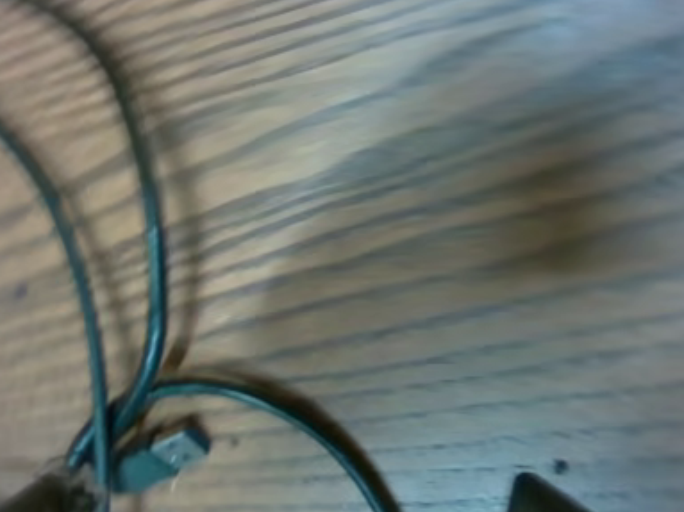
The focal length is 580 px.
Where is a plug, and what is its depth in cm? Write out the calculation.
Location: (152, 461)
Opposite edges: (148, 437), (168, 479)
Size in pixels = sqrt((168 - 148)^2 + (479 - 437)^2) = 47 px
Physical size: about 1.4 cm
Distance from the camera = focal length * physical size / size in pixels = 580 * 1.4 / 47 = 17.3 cm
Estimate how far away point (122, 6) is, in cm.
14.8
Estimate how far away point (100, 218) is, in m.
0.166
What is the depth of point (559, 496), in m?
0.082
